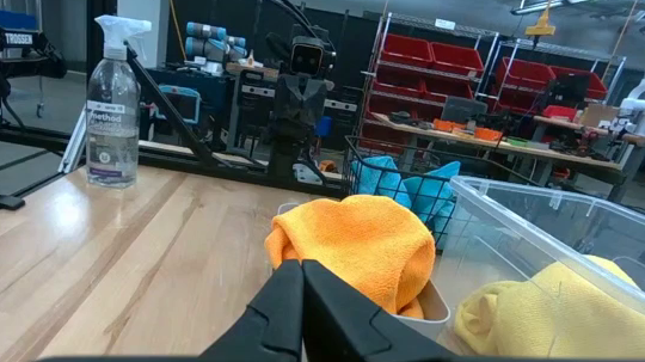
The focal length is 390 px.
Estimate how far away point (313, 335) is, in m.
0.086
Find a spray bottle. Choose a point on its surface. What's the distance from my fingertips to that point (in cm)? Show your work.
Where the fingertips would meet: at (304, 273), depth: about 10.9 cm
Spray bottle: at (114, 86), depth: about 57.4 cm
Ahead = object depth - fingertip depth = 57.4 - 10.9 = 46.5 cm
Right of the fingertips: about -23.9 cm
Down from the fingertips: about -20.0 cm
Distance = sqrt(ahead^2 + right^2 + down^2) = sqrt(46.5^2 + (-23.9)^2 + (-20.0)^2) = 56.0 cm
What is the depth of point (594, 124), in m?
3.230
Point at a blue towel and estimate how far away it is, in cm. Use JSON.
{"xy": [379, 182], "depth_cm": 52.8}
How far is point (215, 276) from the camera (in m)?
0.429
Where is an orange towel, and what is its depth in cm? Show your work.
Location: (361, 234)
Edge pixels: (286, 214), (430, 271)
Size in pixels = sqrt((430 - 286)^2 + (271 - 214)^2) = 155 px
Physical size: about 13.2 cm
Depth = focal length * physical size / size in pixels = 390 * 13.2 / 155 = 33.2 cm
